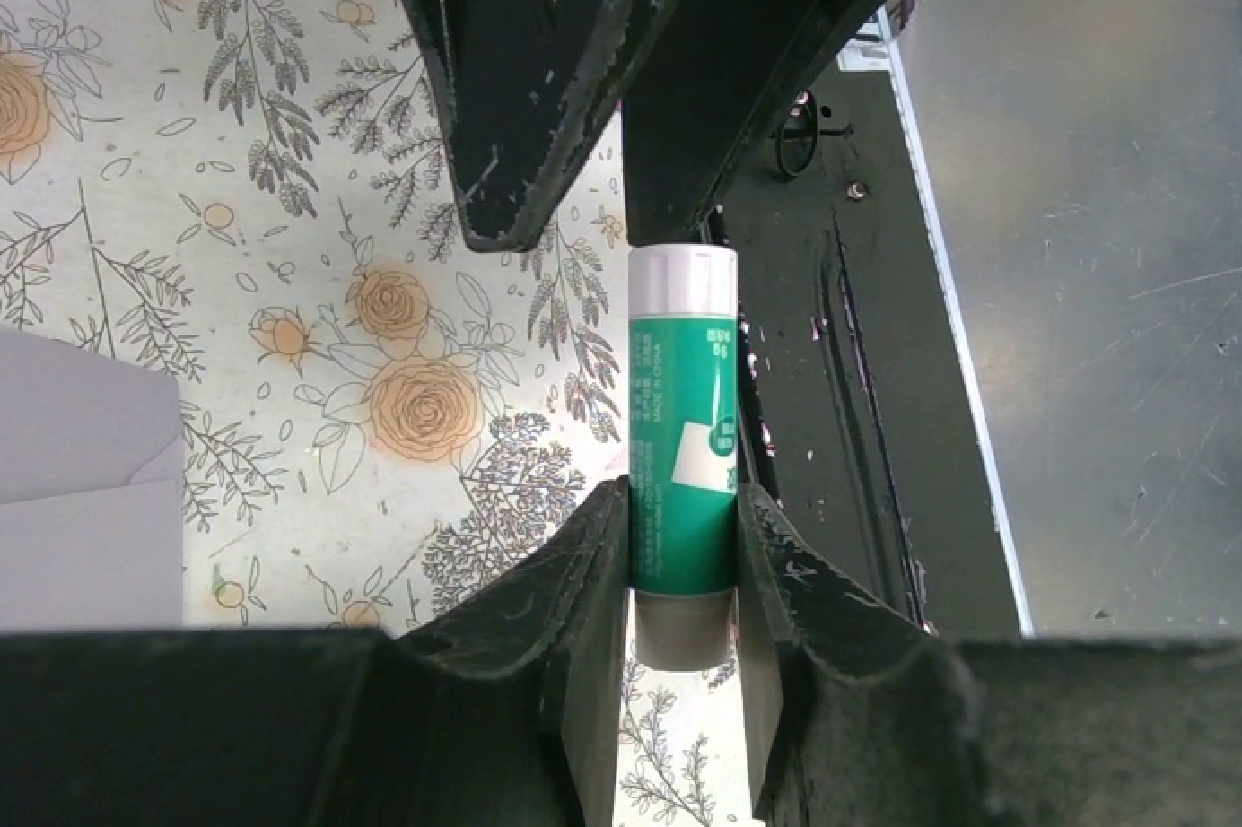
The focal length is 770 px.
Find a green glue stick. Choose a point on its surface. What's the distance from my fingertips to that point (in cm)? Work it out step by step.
Where the fingertips would meet: pixel (683, 502), depth ≈ 14.9 cm
Green glue stick: pixel (682, 275), depth ≈ 12.9 cm
Forward = object depth - fingertip depth = 12.9 - 14.9 = -2.0 cm
Right of the fingertips ≈ 0.0 cm
Down from the fingertips ≈ -4.0 cm
Distance = √(forward² + right² + down²) = √((-2.0)² + 0.0² + (-4.0)²) = 4.5 cm
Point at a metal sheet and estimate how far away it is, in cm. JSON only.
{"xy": [1131, 266], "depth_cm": 46.4}
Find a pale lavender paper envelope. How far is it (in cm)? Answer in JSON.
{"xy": [54, 422], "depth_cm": 24.2}
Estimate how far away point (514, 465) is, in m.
0.298
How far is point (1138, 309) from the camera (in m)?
0.460
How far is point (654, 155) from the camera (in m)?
0.167
